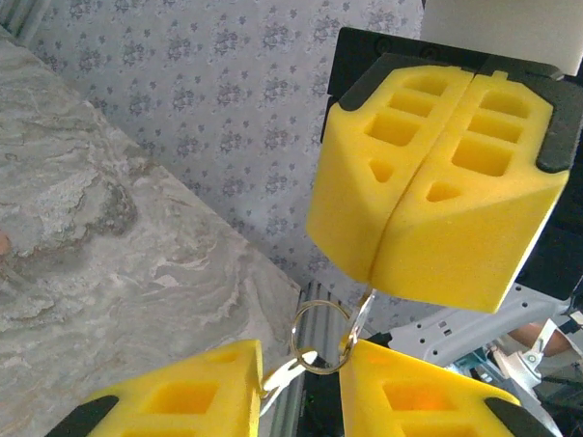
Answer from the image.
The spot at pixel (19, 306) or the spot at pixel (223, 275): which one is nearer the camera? The spot at pixel (19, 306).
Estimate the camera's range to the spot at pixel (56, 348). About 33.4 cm.
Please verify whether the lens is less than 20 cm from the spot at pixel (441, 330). No.
